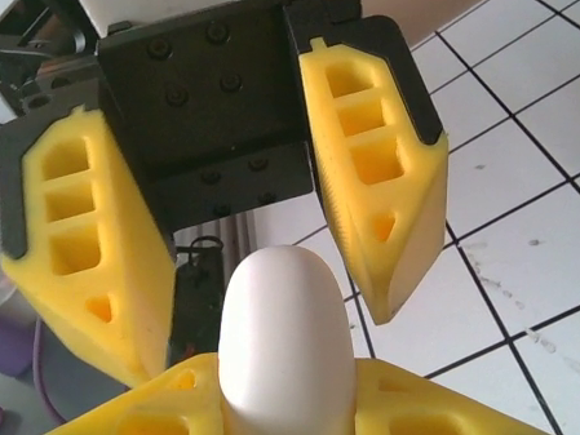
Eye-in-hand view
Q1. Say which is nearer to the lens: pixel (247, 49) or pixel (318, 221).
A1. pixel (247, 49)

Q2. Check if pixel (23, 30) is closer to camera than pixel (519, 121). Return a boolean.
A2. true

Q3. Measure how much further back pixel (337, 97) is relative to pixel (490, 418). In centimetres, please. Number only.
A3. 6

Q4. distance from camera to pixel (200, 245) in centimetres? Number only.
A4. 59

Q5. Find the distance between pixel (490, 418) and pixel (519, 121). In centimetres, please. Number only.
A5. 46

